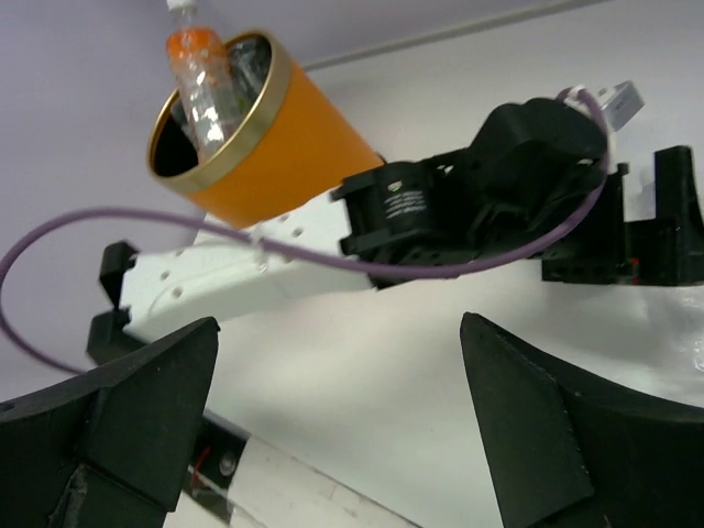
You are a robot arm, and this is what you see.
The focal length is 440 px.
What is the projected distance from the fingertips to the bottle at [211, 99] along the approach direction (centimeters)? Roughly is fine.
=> 37 cm.
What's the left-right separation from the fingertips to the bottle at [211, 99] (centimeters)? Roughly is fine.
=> 15 cm to the left.
